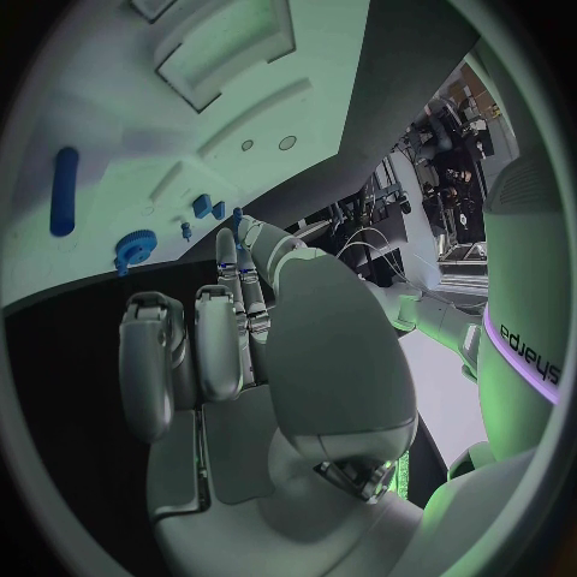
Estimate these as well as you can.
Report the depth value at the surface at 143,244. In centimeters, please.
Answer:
16.3 cm
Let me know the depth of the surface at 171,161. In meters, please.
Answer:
0.108 m
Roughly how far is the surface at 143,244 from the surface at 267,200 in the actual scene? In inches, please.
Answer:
9.5 in
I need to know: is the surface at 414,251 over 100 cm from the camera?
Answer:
Yes
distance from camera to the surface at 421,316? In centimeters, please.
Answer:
37.3 cm
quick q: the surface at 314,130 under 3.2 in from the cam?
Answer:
No
